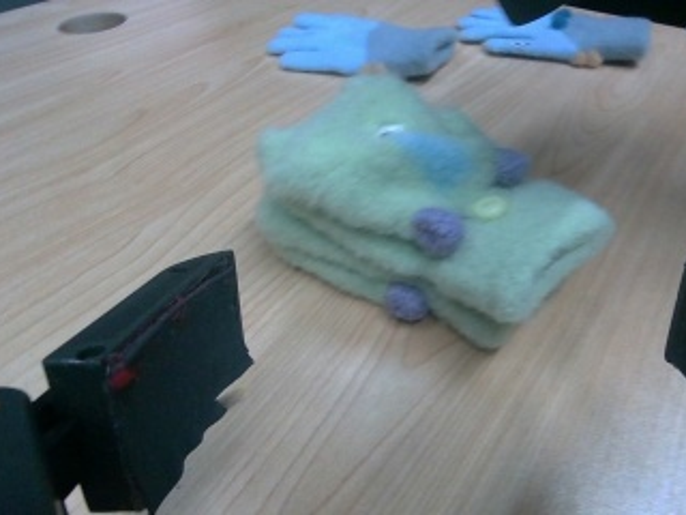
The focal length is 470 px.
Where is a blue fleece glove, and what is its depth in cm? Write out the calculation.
Location: (584, 39)
Endpoints: (459, 24), (648, 46)
Apparent size = √((648 − 459)² + (46 − 24)²) = 190 px
Physical size ≈ 13.5 cm
Distance from the camera = focal length × physical size / apparent size = 470 × 13.5 / 190 = 33.4 cm
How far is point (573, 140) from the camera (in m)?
0.248
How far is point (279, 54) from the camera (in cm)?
32.4
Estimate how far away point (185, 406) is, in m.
0.075
